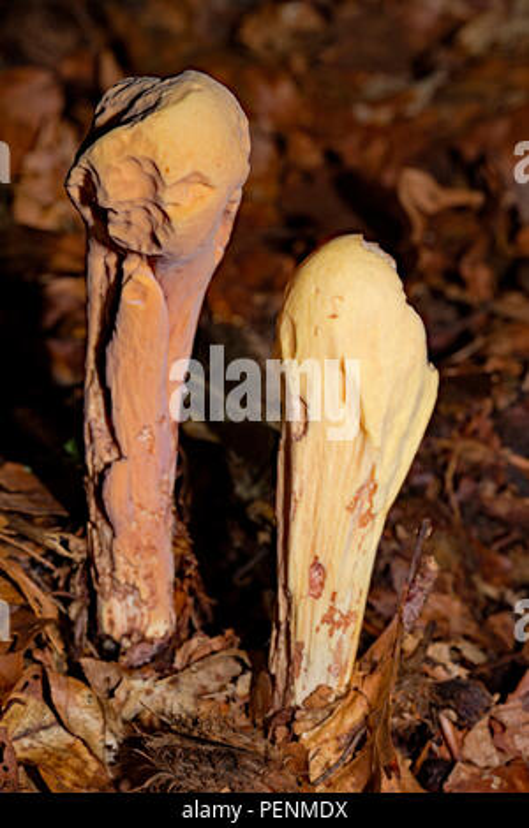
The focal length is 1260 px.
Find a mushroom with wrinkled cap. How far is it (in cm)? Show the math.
Position in the image: (147, 319)
Opposite edges: (126, 657), (168, 81)
Apparent span = √((168 - 126)² + (657 - 81)²) = 578 px
Actual span ≈ 13.9 cm
Depth = focal length × actual span / apparent span = 1260 × 13.9 / 578 = 30.3 cm
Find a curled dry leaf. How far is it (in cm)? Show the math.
Position in the image: (163, 691)
Opposite edges: (99, 696), (247, 666)
Apparent span = √((247 - 99)² + (696 - 666)²) = 151 px
Actual span ≈ 4.1 cm
Depth = focal length × actual span / apparent span = 1260 × 4.1 / 151 = 34.2 cm
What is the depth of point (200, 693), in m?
0.346
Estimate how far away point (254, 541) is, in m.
0.406
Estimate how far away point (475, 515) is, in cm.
45.0
